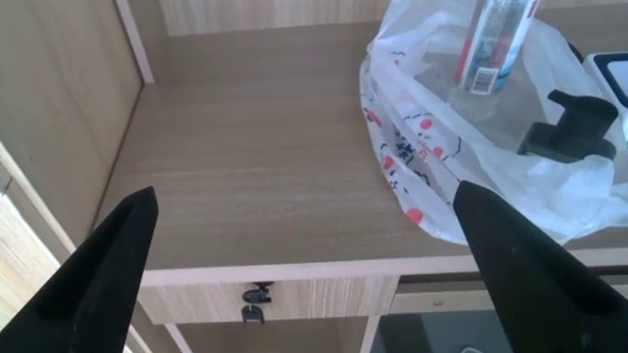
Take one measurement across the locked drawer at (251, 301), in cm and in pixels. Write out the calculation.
Actual span ≈ 27.9 cm
Opposite edges: (143, 306), (393, 295)
Span in the image = √((393 - 143)² + (306 - 295)²) = 250 px
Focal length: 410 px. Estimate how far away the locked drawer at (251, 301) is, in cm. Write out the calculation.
Depth = focal length · actual span / span in the image = 410 · 27.9 / 250 = 45.8 cm
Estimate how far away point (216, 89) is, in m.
0.55
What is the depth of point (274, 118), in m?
0.50
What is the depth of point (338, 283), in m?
0.42
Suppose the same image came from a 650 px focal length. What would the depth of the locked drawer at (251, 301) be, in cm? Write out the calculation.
Depth = focal length · actual span / span in the image = 650 · 27.9 / 250 = 72.5 cm
